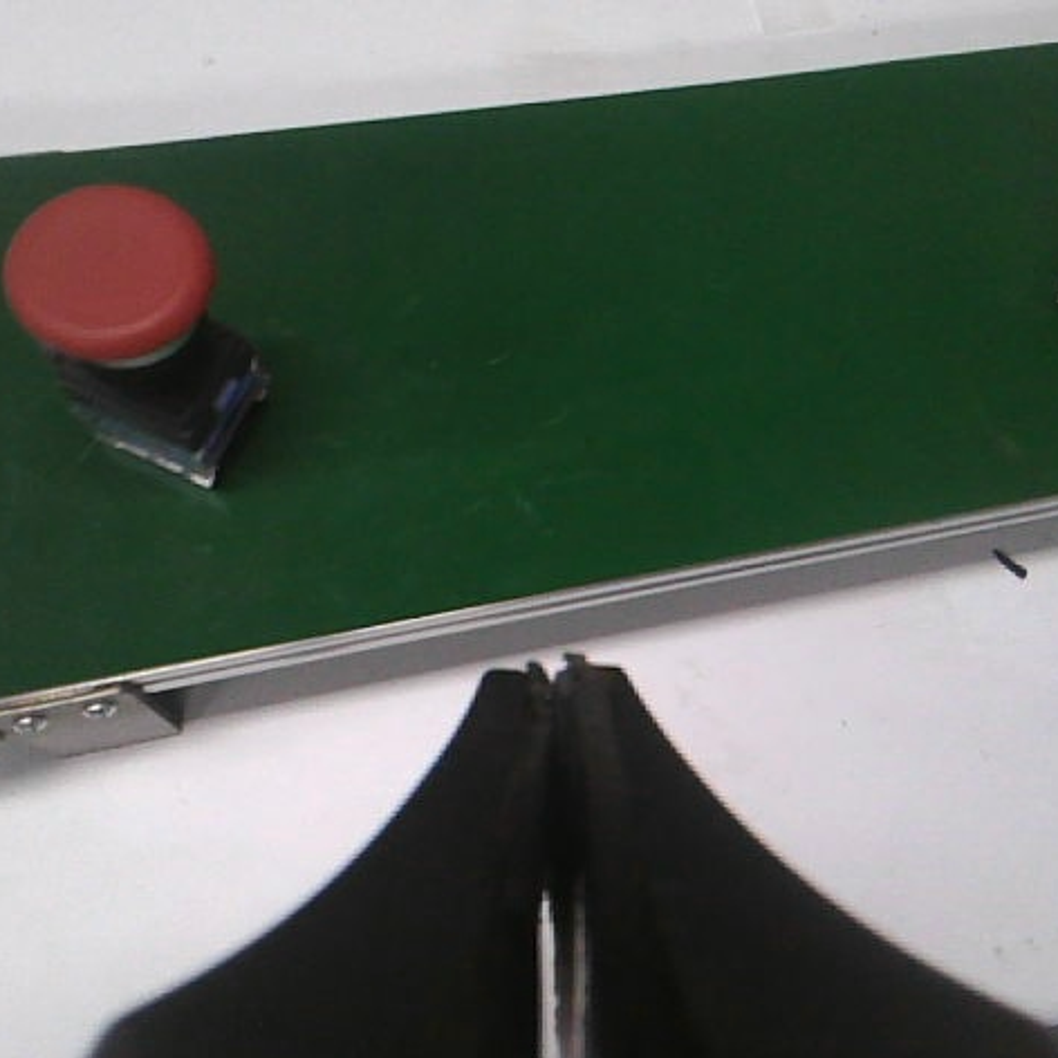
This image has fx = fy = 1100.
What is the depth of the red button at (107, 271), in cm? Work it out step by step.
Real size ≈ 3.8 cm
Edges: (11, 239), (204, 304)
Apparent size = √((204 - 11)² + (304 - 239)²) = 204 px
Depth = focal length · real size / apparent size = 1100 · 3.8 / 204 = 20.5 cm
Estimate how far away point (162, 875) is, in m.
0.31
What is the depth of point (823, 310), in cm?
31.3
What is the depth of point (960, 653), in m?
0.36
